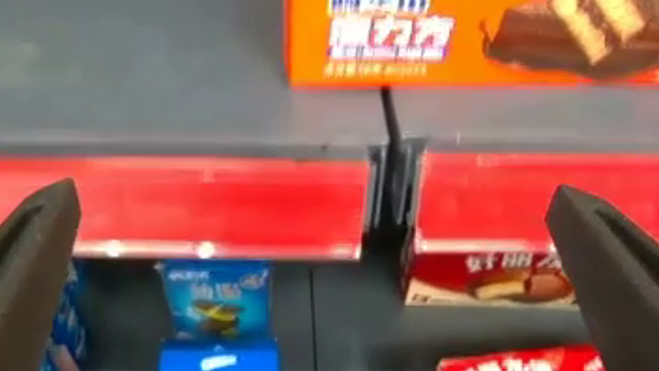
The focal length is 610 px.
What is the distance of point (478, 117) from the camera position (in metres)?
0.259

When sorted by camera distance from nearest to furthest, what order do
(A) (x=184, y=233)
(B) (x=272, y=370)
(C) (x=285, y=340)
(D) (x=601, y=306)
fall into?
(D) (x=601, y=306), (A) (x=184, y=233), (B) (x=272, y=370), (C) (x=285, y=340)

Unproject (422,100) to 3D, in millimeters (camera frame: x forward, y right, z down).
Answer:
(265, 38, -35)

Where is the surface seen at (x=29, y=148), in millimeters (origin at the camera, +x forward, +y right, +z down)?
(236, -121, -15)

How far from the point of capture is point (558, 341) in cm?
67.0

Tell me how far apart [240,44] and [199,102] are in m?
0.045

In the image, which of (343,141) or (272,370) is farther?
(272,370)

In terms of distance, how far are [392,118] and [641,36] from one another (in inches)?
4.10

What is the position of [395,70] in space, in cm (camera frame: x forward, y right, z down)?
(26.4, 2.7, -4.8)

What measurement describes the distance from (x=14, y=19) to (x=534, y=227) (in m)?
0.260

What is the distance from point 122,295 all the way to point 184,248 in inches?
17.60

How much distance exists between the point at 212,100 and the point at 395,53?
0.259ft

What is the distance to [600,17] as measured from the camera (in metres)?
0.253

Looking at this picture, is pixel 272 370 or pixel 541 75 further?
pixel 272 370

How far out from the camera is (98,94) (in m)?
0.257

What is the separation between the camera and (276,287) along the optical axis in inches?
27.17

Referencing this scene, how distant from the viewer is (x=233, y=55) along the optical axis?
0.927ft

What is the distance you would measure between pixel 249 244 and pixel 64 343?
1.292 ft

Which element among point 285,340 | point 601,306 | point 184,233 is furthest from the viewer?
point 285,340

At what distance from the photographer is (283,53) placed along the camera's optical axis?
0.933ft

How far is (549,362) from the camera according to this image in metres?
0.523

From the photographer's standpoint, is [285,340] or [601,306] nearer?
[601,306]

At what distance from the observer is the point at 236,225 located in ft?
0.810
